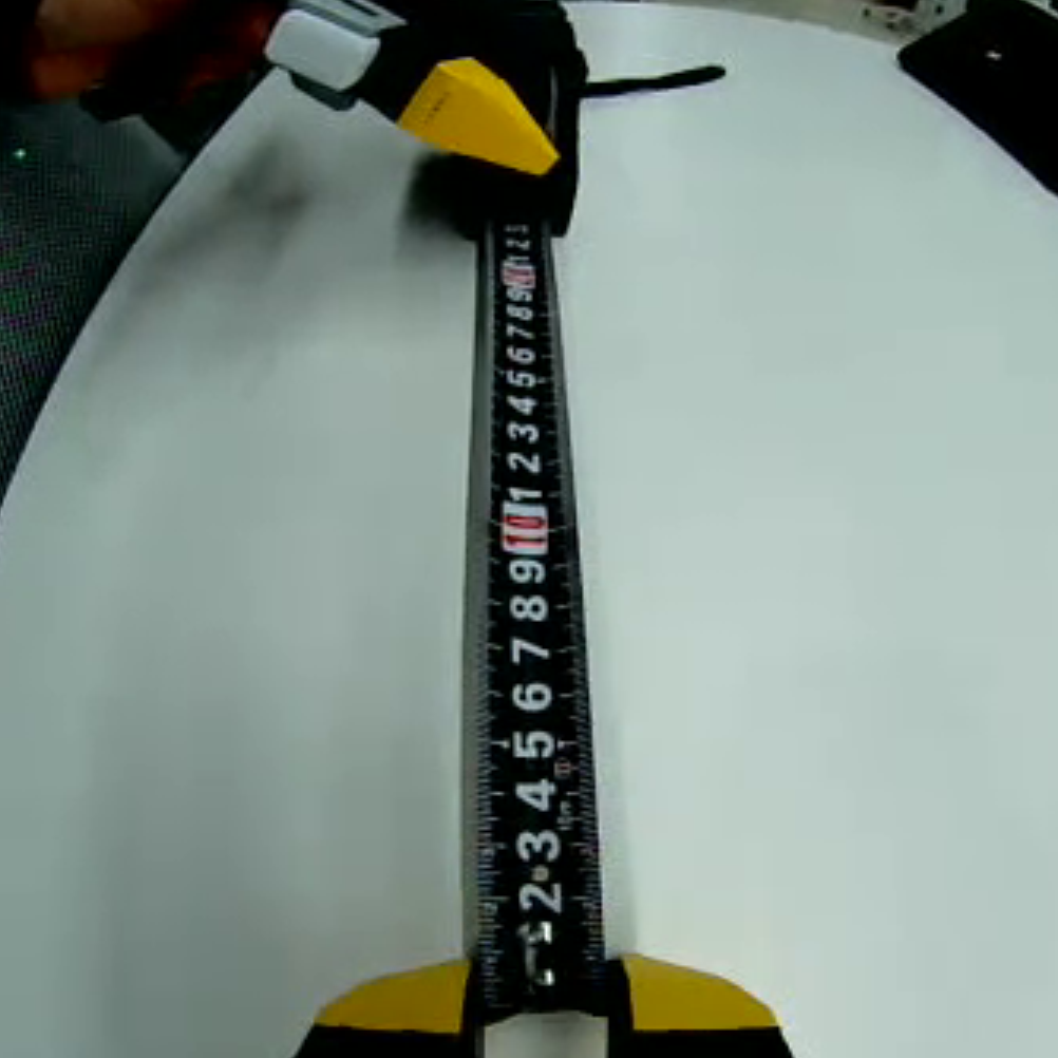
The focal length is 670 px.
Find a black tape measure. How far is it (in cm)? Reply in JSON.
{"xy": [536, 879], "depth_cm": 11.3}
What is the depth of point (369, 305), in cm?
20.3
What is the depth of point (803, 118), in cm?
26.4
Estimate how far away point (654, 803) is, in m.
0.139
